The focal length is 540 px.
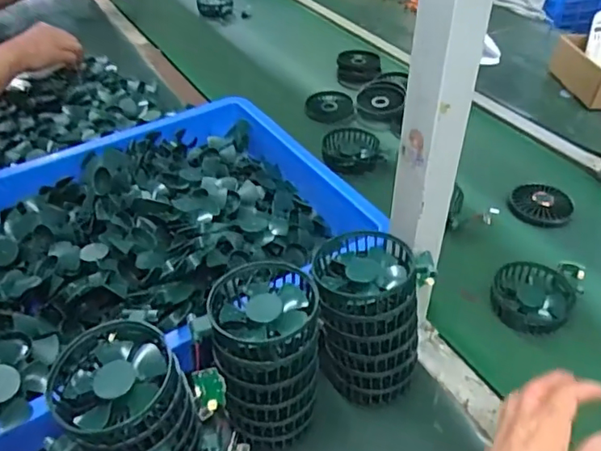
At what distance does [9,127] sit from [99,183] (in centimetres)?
39.0

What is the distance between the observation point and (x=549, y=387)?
0.44 meters

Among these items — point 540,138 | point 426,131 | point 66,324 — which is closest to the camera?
point 426,131

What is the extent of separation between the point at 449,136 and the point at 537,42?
88.0cm

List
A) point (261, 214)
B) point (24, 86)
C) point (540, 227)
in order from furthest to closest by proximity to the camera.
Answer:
point (24, 86) → point (540, 227) → point (261, 214)

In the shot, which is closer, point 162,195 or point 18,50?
point 162,195

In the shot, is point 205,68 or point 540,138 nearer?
point 540,138

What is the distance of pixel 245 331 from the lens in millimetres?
460

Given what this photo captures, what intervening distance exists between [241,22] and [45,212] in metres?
0.79

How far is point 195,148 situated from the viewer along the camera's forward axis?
0.80 metres

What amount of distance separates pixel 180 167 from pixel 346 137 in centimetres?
26.6

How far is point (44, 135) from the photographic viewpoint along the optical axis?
839 millimetres

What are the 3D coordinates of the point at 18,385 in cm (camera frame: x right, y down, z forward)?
(-23.8, 13.5, 46.0)

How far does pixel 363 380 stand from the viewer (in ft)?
1.66

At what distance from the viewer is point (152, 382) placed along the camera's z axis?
40.7cm

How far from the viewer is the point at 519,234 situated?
0.72 m

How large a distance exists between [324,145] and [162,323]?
417mm

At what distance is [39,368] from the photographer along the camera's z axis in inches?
18.73

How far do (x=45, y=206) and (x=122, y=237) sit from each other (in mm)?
115

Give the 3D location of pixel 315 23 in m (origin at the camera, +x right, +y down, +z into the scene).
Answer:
(0.033, -0.442, 1.194)

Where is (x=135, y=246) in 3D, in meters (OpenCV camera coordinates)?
(-0.175, 0.022, 0.576)

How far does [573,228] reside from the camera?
724 mm

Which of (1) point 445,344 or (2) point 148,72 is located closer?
(1) point 445,344
